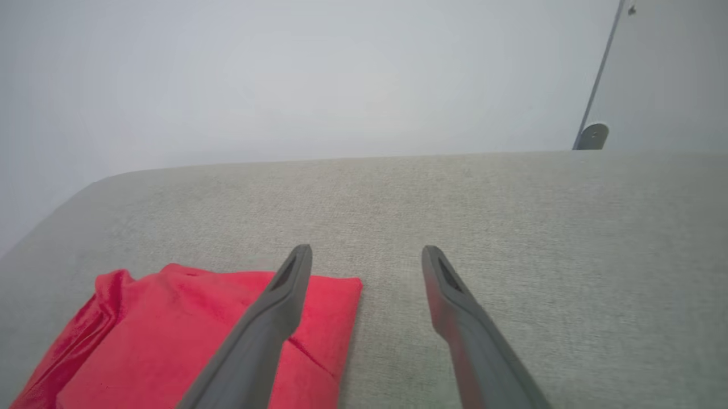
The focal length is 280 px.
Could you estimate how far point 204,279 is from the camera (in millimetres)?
215

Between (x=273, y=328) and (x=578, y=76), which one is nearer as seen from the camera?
(x=273, y=328)

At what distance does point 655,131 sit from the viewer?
497mm

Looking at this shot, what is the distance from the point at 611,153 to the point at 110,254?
0.596m

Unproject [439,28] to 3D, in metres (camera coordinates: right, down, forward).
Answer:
(0.112, -0.257, 0.415)

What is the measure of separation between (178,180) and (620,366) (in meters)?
0.547

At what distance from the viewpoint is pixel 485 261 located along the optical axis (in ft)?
0.740

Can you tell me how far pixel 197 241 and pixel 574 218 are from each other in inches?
14.80

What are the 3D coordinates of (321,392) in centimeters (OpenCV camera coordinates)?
(-2.4, 10.7, 15.5)

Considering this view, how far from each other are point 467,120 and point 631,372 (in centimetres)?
42.9

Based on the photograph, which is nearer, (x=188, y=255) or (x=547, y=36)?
(x=188, y=255)

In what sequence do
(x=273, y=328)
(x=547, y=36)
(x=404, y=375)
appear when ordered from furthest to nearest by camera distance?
(x=547, y=36), (x=404, y=375), (x=273, y=328)

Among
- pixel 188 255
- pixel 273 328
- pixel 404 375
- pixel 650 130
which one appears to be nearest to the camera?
pixel 273 328

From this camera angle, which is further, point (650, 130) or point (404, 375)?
point (650, 130)

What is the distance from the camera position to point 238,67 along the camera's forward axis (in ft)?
1.728

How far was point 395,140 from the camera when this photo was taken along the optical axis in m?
0.567

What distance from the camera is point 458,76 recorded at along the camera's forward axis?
1.500ft

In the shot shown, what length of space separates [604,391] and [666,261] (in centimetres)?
11.8

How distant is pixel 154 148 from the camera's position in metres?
0.706

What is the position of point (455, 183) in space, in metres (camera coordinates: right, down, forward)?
(0.099, -0.019, 0.306)

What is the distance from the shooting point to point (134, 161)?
725 mm

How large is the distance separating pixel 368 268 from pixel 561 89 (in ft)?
1.418

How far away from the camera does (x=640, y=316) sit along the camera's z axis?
177 millimetres
